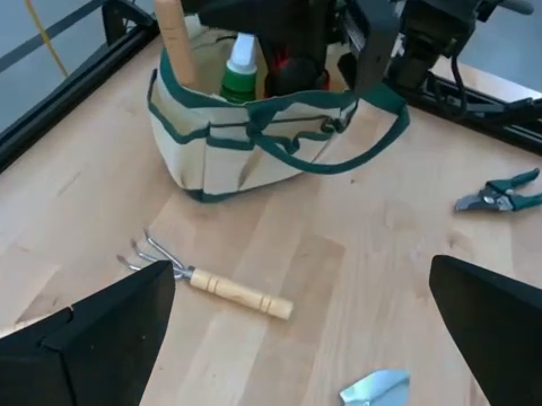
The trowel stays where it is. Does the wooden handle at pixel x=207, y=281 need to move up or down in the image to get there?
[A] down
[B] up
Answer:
A
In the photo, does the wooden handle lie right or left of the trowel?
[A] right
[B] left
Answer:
B
